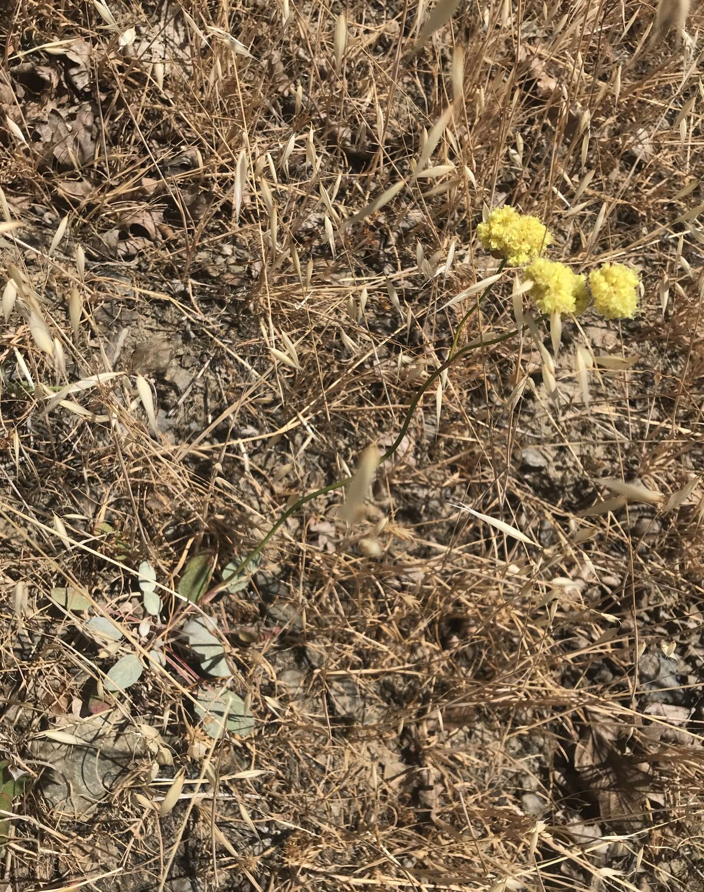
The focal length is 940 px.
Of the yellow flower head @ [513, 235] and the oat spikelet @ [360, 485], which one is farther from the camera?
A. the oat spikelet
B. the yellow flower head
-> B
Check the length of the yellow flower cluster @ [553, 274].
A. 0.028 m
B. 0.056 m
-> B
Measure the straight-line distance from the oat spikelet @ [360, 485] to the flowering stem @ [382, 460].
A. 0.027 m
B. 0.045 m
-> A
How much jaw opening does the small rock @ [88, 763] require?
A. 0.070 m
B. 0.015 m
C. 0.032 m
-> C
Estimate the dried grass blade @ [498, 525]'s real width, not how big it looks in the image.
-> 0.003 m
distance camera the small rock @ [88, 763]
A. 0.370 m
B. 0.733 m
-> A
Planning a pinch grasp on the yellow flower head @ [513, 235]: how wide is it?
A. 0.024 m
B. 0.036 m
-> A
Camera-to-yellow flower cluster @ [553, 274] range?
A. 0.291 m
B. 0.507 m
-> A
